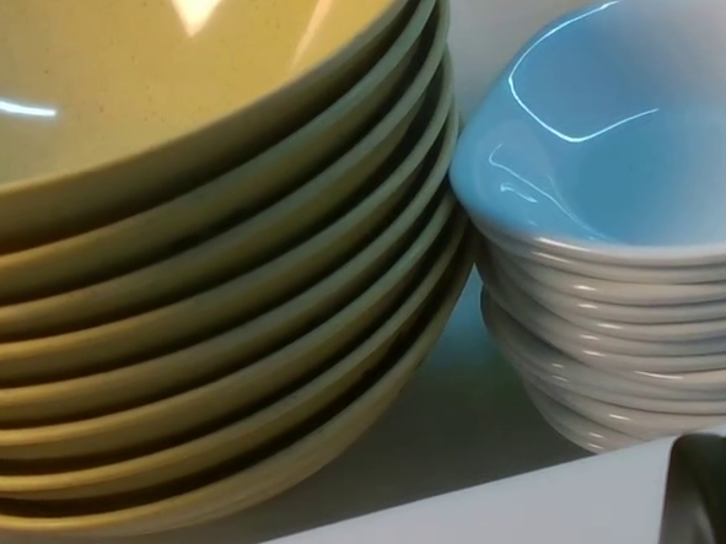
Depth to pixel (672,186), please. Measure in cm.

approximately 36 centimeters

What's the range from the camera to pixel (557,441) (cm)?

approximately 38 centimeters

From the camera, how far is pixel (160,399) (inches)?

approximately 12 inches

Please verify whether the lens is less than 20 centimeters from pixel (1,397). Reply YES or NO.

NO

